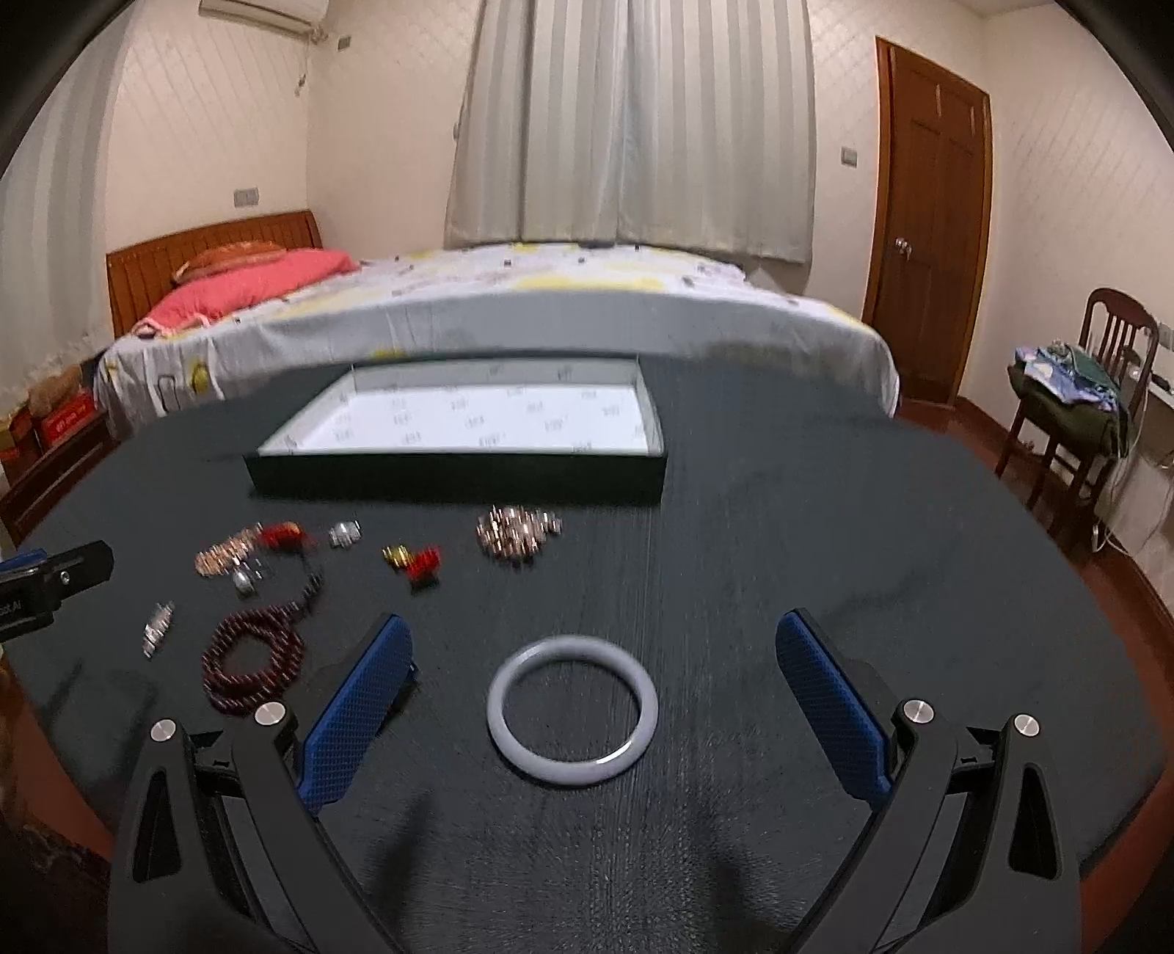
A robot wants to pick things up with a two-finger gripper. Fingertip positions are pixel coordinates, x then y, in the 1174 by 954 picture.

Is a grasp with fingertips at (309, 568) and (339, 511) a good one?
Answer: No

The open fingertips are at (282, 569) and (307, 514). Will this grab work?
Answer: Yes

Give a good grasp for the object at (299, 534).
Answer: [[277, 567], [297, 519]]

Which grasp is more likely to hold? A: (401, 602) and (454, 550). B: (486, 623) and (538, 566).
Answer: A

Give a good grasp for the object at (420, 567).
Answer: [[384, 599], [455, 545]]

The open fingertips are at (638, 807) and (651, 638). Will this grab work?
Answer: No

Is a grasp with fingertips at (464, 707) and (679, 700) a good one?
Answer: Yes

